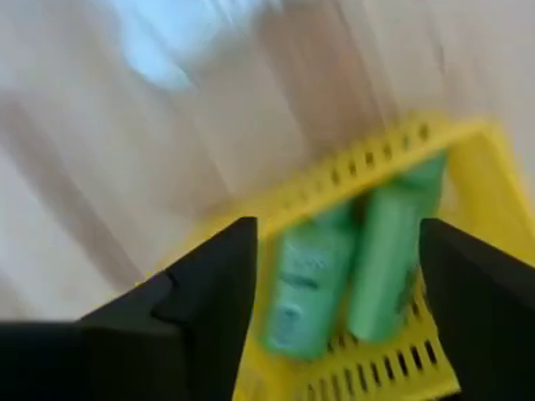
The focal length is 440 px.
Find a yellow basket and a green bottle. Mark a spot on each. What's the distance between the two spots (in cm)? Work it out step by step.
Yellow basket: at (397, 369), depth ≈ 20.4 cm
Green bottle: at (316, 251), depth ≈ 17.7 cm
Gap in the image plane ≈ 7.3 cm
Depth gap = 20.4 - 17.7 = 2.7 cm
Straight-line distance = √(gap in the image plane² + depth gap²) = √(7.3² + 2.7²) = 7.8 cm
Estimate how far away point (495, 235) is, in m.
0.20
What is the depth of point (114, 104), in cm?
19.1
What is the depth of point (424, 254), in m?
0.10
